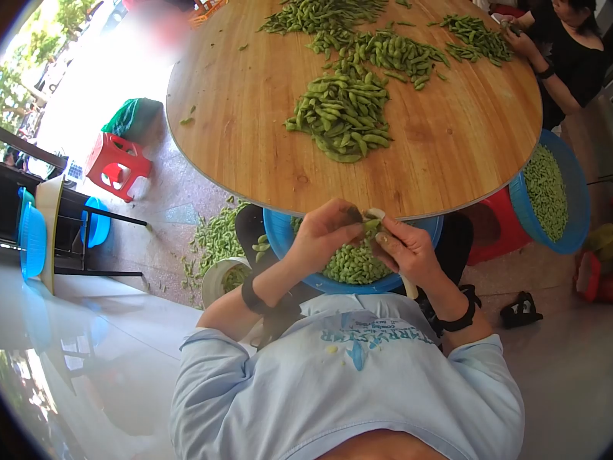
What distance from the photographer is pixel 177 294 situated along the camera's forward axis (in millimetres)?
1257

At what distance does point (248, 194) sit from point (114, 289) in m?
1.748

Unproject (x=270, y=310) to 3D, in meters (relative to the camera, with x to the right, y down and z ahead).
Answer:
(-0.111, 0.241, 0.672)

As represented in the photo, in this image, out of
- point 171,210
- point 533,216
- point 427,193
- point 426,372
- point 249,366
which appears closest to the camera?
point 426,372

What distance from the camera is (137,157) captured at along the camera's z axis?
1316 mm

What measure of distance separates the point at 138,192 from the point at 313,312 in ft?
5.392

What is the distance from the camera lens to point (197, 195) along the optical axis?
1294mm

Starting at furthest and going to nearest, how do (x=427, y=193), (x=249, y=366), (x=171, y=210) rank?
(x=171, y=210) → (x=427, y=193) → (x=249, y=366)

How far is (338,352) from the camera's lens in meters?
0.250

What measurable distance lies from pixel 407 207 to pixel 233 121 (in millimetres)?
386

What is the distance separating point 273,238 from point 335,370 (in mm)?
356

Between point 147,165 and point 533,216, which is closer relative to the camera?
point 533,216

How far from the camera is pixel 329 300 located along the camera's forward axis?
438 mm

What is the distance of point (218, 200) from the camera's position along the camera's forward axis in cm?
128.2

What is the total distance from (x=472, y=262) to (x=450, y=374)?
85.9 cm

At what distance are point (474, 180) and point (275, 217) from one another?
434mm

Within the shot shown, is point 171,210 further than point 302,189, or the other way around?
point 171,210

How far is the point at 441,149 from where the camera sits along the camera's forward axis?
35.9 centimetres

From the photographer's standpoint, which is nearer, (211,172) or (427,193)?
(427,193)

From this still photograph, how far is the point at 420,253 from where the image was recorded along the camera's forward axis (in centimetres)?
28.2

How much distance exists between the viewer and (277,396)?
0.187m

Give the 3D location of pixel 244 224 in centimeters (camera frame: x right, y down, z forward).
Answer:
(-16.5, -1.3, 61.4)

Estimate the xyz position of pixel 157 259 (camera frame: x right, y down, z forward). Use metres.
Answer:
(-0.969, 0.198, 1.303)
